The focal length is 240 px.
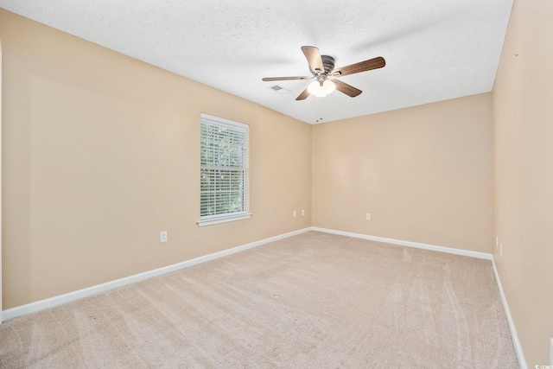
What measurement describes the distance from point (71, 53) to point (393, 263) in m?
4.36

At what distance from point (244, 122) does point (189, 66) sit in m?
1.23

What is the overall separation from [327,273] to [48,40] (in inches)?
144

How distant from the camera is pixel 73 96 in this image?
2.21 metres

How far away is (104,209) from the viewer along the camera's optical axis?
2.38 meters

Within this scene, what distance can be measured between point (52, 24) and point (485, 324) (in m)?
4.38

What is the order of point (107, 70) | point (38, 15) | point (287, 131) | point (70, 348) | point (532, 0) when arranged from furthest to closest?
1. point (287, 131)
2. point (107, 70)
3. point (38, 15)
4. point (70, 348)
5. point (532, 0)

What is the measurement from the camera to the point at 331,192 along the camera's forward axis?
201 inches

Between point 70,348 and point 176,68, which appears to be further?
point 176,68

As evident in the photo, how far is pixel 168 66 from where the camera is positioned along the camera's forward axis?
2.76 m

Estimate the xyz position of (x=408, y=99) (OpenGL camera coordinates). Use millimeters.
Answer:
(2093, 1345, -3744)

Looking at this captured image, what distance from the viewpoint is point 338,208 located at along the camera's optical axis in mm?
4996

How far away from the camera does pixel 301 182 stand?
5109 mm

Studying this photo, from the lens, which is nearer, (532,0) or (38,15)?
(532,0)

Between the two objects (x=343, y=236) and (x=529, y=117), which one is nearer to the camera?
(x=529, y=117)

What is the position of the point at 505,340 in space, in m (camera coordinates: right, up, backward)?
(1.61, -1.09, -1.66)

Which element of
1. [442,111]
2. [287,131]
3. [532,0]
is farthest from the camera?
[287,131]

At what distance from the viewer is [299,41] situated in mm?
2211

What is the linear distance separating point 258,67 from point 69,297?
300 centimetres

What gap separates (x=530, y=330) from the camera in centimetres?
128

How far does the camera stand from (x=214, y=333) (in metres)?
1.75

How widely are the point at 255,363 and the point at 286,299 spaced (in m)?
0.83

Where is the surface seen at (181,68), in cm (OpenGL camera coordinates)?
(-114, 138, -282)
